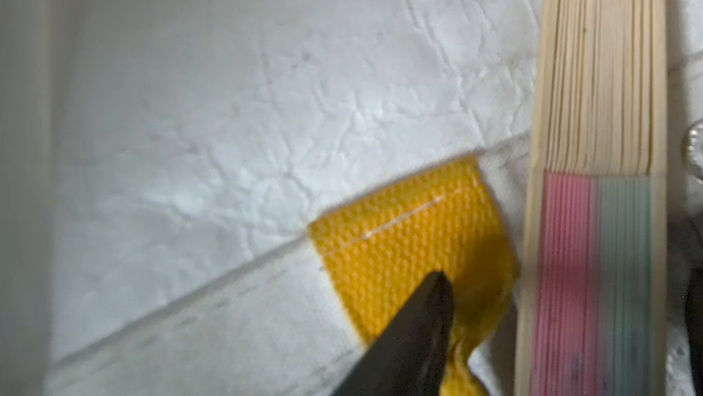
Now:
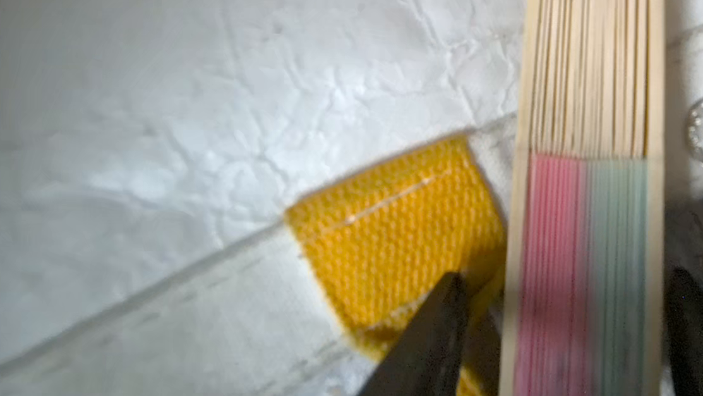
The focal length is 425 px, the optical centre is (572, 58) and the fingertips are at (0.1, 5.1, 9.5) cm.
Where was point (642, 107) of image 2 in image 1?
[647, 129]
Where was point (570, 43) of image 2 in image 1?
[583, 72]
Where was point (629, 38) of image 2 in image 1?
[635, 66]
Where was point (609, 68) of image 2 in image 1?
[618, 93]
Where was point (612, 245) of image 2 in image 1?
[621, 254]
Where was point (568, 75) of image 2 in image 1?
[581, 101]
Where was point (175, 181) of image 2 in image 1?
[213, 196]
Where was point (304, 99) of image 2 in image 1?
[328, 121]
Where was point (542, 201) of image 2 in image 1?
[557, 215]
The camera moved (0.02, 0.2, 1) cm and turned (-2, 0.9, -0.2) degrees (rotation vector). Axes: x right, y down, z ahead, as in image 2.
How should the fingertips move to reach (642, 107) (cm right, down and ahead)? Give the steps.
Same point in image 1: (647, 129)
Lens distortion: small
With the camera's turn undone = (647, 129) rotated by (2, -0.9, 0.2) degrees = (640, 114)
Shift in y = 114 - 107 = 7 px, too small to triangulate
Estimated depth ≈ 8.1 cm
Right of the camera = (x - centre x) · depth / focal length = (642 - 572) · 8.1 / 425 = 1.3 cm
Down from the camera = (y - centre y) · depth / focal length = (107 - 58) · 8.1 / 425 = 0.9 cm
From the fingertips = (right, down, depth) - fingertips = (1.3, 0.9, 8.1) - (0.1, 5.1, 9.5) = (1.2, -4.2, -1.4) cm
Between the fingers? no
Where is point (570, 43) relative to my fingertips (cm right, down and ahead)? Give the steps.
Same point in image 1: (583, 72)
Lens distortion: small, but non-square pixels can throw off triangulation
Estimated depth ≈ 8.6 cm
Right of the camera = (x - centre x) · depth / focal length = (570 - 572) · 8.6 / 425 = 0.0 cm
Down from the camera = (y - centre y) · depth / focal length = (43 - 58) · 8.6 / 425 = -0.3 cm
From the fingertips = (right, down, depth) - fingertips = (0.0, -0.3, 8.6) - (0.1, 5.1, 9.5) = (-0.1, -5.4, -0.9) cm
Between the fingers? no
